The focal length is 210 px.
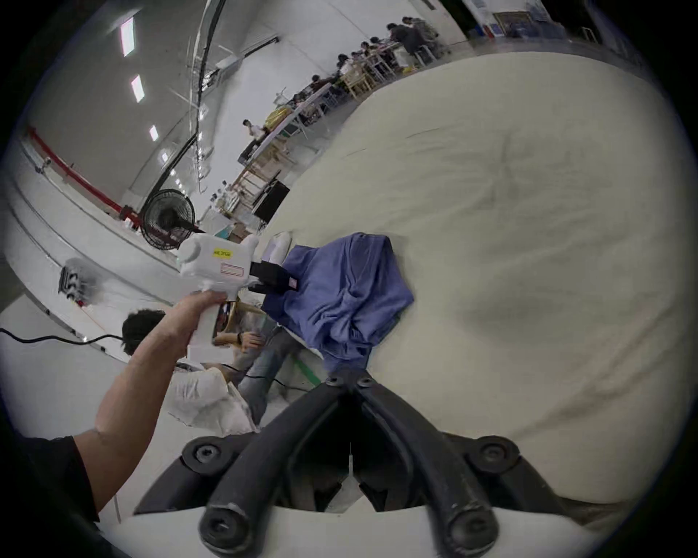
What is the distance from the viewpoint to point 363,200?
0.448 meters

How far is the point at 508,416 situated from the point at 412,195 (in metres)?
0.365

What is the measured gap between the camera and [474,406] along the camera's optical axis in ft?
0.518

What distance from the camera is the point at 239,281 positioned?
0.897 ft

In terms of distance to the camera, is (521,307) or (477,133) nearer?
(521,307)

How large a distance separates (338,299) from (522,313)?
0.235 m

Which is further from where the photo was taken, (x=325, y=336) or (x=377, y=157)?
(x=377, y=157)

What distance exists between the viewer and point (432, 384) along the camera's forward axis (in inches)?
7.82

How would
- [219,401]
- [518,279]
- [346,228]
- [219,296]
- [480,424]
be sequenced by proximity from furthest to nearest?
[219,401] → [346,228] → [219,296] → [518,279] → [480,424]

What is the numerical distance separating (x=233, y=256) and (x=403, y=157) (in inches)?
16.66

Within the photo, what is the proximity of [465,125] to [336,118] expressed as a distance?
15.702 ft

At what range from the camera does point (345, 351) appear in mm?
283

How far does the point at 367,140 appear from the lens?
61.3 cm

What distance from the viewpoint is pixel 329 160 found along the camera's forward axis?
0.752m

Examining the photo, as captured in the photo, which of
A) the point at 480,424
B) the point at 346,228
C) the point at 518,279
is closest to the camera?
the point at 480,424

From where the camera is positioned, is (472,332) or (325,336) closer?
(472,332)

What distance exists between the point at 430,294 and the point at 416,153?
351 millimetres

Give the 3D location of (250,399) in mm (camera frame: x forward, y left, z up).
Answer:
(799, 466, -570)

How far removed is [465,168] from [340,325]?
0.339 metres

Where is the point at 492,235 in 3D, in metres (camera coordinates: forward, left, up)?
(0.223, -0.186, 0.057)

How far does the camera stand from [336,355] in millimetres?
289

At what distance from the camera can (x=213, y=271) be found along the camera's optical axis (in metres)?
0.246

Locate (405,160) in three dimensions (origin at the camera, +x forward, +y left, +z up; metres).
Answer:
(0.415, -0.131, 0.275)
